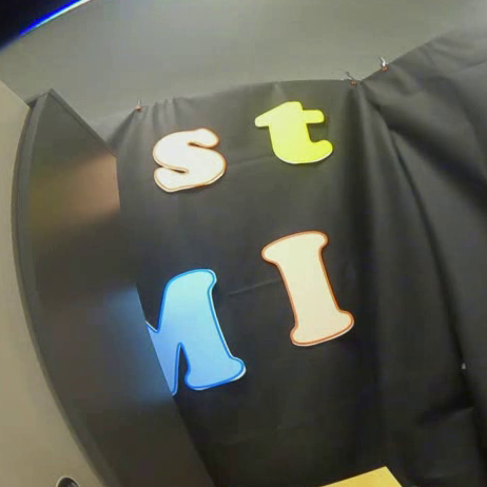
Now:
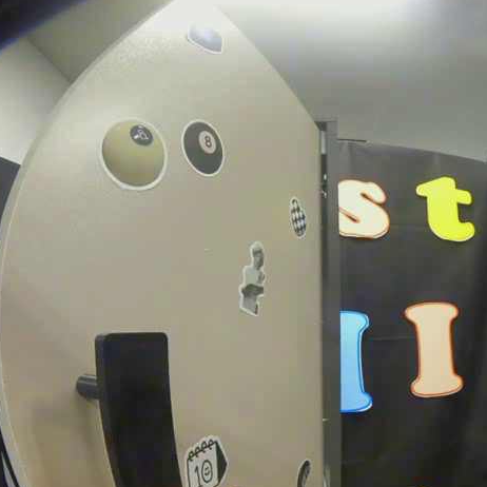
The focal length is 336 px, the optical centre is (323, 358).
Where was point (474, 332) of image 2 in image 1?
[355, 256]
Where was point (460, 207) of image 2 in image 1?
[310, 127]
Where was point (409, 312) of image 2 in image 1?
[266, 253]
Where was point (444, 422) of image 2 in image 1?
[345, 368]
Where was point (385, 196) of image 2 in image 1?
[217, 138]
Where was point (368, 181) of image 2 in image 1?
[196, 129]
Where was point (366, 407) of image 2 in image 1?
[240, 373]
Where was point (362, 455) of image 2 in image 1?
[253, 429]
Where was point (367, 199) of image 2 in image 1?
[195, 147]
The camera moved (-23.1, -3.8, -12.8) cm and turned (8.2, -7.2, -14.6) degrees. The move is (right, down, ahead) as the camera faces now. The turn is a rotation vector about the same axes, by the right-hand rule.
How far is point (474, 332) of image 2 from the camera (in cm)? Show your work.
In image 1: (355, 256)
Lens distortion: too large to triangulate
Estimated depth ~ 98.7 cm
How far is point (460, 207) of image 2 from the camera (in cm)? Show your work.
In image 1: (310, 127)
Lens distortion: too large to triangulate
Estimated depth ~ 101.7 cm
